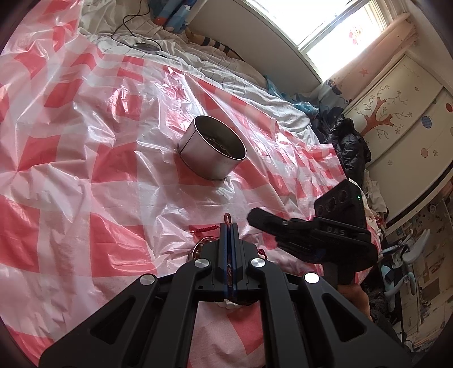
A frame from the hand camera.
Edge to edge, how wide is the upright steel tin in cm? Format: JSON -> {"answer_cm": 9.0}
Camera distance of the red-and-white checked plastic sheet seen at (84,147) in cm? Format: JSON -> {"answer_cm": 14.5}
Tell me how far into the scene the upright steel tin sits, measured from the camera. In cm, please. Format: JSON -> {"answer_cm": 22.3}
